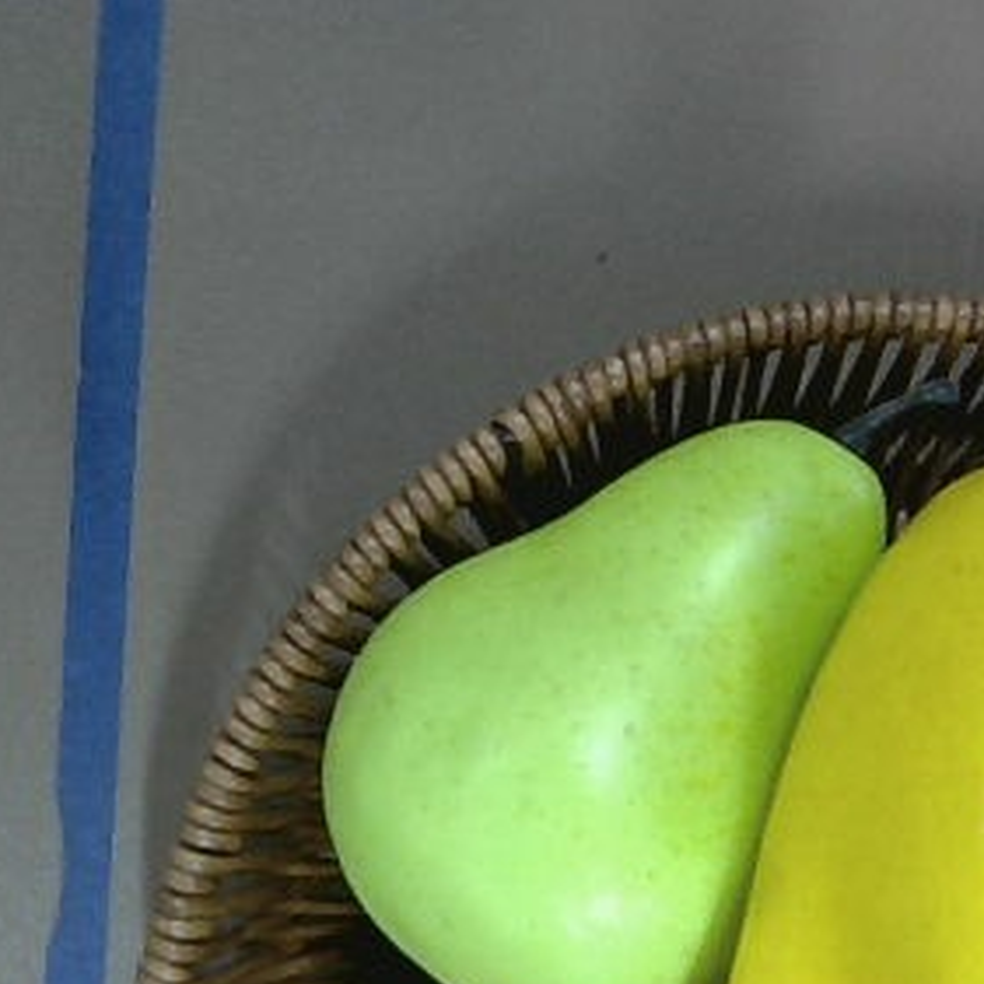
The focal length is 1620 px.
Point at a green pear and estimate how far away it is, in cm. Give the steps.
Location: (558, 726)
Edge pixels: (379, 624), (774, 767)
Apparent size = √((774 − 379)² + (767 − 624)²) = 420 px
True size ≈ 5.7 cm
Distance = focal length × true size ÷ apparent size = 1620 × 5.7 ÷ 420 = 22.0 cm
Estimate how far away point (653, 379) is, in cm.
23.8
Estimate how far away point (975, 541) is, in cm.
20.4
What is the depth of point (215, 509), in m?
0.271
